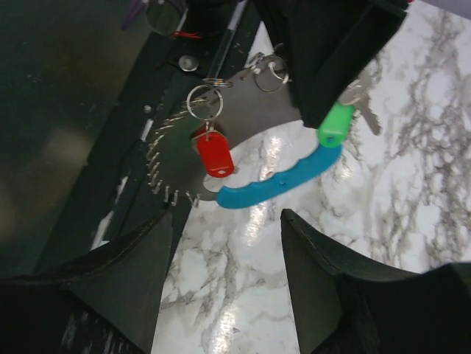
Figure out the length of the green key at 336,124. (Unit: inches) approximately 1.3 in
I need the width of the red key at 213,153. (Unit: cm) approximately 2.2 cm
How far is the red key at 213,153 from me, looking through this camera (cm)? approximately 20.7 cm
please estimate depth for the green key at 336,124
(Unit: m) approximately 0.195 m
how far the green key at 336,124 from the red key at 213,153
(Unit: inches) approximately 3.4 in
